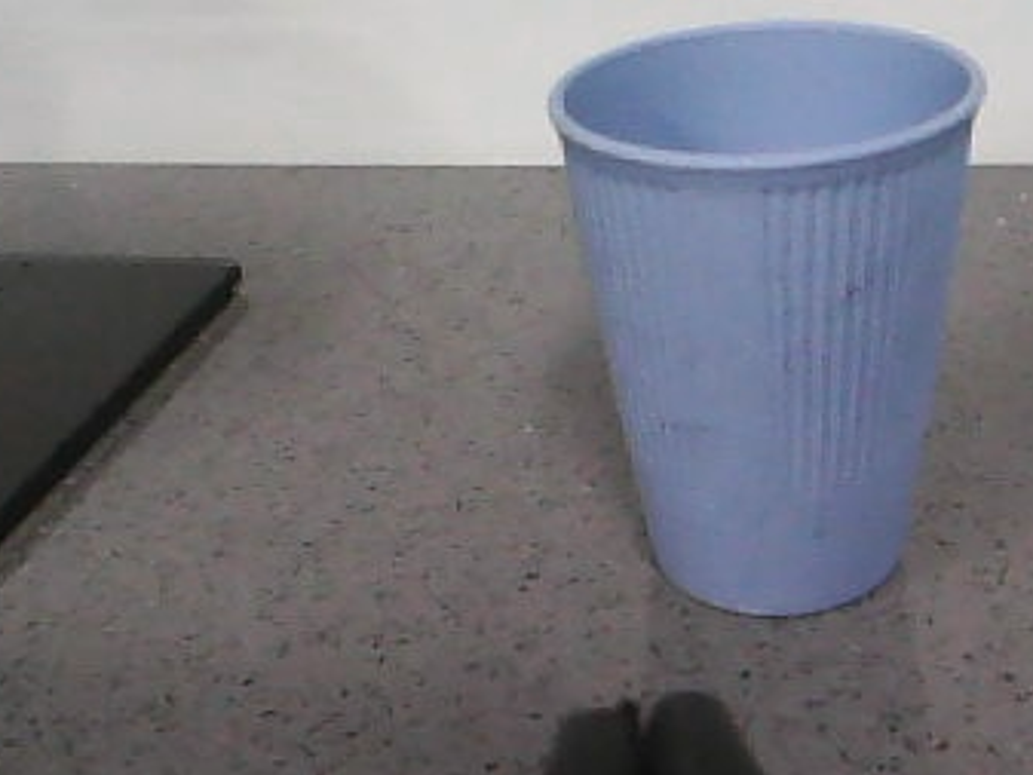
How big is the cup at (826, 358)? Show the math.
True size ≈ 12.1 cm
Endpoints: (751, 25), (877, 584)
Size in pixels = √((877 - 751)² + (584 - 25)²) = 573 px
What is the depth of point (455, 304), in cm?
46.0
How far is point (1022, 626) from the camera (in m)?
0.307
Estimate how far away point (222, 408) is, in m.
0.413
